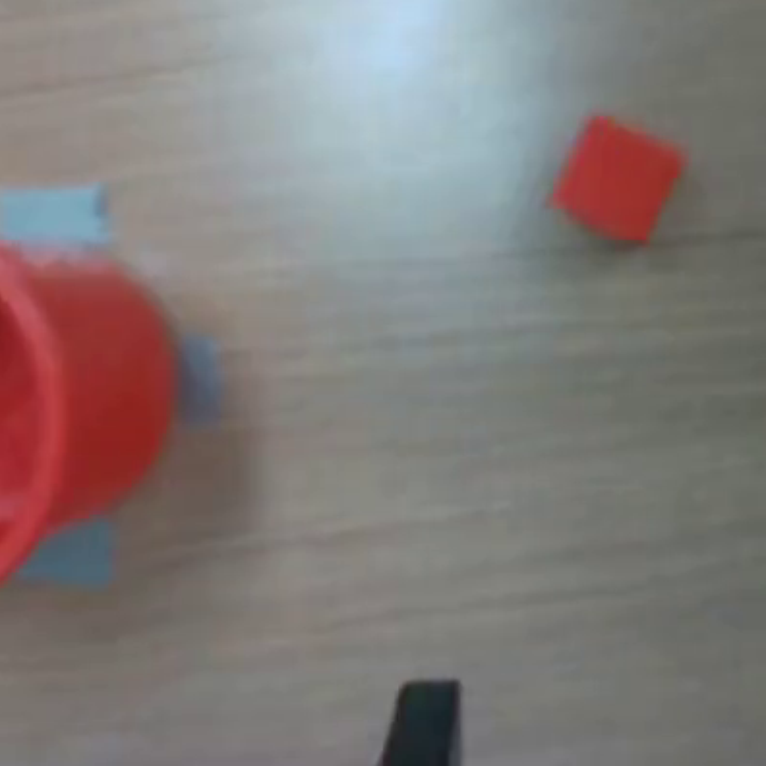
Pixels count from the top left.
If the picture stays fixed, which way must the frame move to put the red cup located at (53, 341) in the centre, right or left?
Left.

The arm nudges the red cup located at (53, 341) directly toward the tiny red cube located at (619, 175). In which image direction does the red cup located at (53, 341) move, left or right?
Right.

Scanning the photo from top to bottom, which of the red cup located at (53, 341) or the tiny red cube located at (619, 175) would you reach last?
The red cup.

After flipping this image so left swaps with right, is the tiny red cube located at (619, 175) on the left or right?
Left.

